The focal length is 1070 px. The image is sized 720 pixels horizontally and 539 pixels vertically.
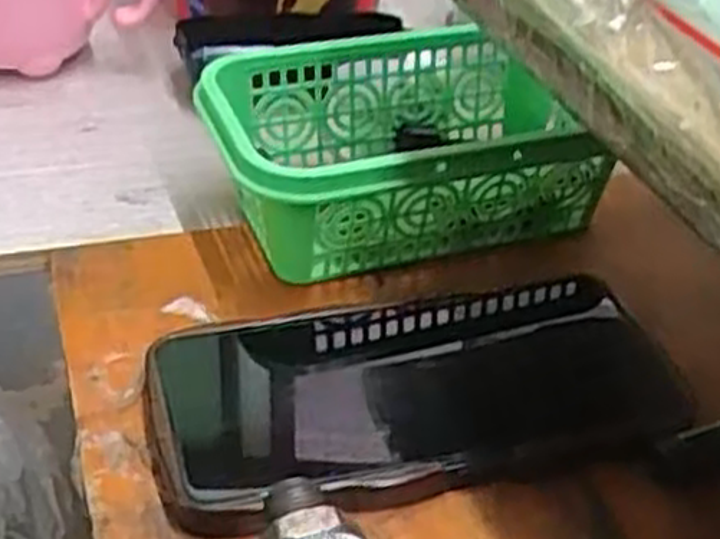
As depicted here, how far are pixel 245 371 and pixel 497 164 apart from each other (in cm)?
12.1

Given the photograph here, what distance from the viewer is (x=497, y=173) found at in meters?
0.39

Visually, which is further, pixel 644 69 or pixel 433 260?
pixel 433 260

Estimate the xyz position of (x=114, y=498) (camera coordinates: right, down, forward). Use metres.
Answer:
(-0.072, 0.067, 0.312)

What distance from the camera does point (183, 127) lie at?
478 mm

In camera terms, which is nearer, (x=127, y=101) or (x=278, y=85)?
(x=278, y=85)

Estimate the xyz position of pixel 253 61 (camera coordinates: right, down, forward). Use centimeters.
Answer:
(-4.1, -8.0, 41.2)

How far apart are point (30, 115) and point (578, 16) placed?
0.940ft

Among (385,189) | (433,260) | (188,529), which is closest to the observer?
(188,529)

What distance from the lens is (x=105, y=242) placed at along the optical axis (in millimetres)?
415

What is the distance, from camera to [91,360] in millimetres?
353

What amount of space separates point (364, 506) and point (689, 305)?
0.16 m

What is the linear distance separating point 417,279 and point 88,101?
0.19 meters

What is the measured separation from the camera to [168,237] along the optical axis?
1.369ft

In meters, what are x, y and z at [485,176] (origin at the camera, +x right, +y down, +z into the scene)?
(0.045, -0.034, 0.384)

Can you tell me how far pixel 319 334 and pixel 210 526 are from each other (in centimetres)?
11.3

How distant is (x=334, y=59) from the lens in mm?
428

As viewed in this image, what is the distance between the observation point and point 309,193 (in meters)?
0.35

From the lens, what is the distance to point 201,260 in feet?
1.34

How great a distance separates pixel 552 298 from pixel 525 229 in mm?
35

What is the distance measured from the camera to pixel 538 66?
282 mm

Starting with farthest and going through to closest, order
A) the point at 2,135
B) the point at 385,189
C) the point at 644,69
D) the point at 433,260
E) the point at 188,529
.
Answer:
the point at 2,135
the point at 433,260
the point at 385,189
the point at 188,529
the point at 644,69

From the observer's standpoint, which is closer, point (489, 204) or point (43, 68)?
point (489, 204)
